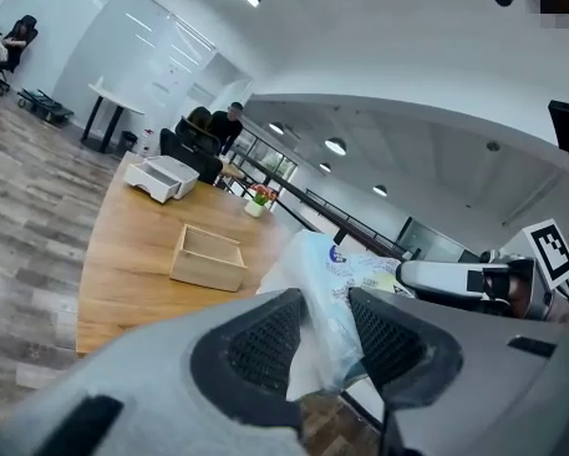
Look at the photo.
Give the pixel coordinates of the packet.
325,310
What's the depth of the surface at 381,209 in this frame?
6.06 meters
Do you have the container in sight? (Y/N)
Y
